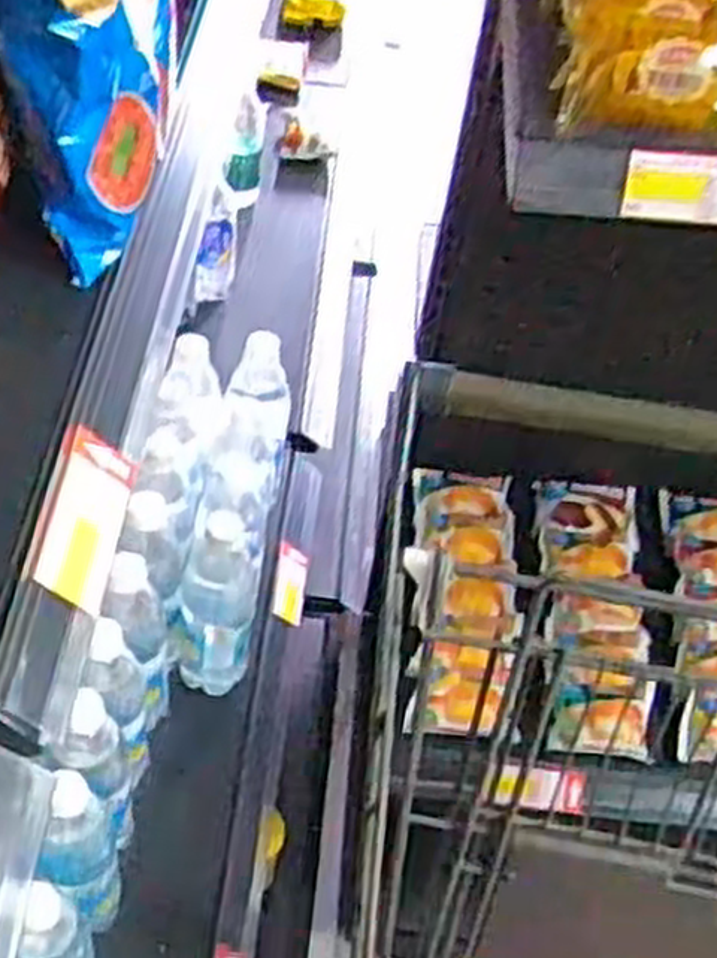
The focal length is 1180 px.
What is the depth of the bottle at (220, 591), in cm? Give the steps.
Endpoints: (230, 510), (204, 694)
True size ~ 17.3 cm
Size in pixels = sqrt((230 - 204)**2 + (694 - 510)**2) = 186 px
Depth = focal length * true size / size in pixels = 1180 * 17.3 / 186 = 109.8 cm
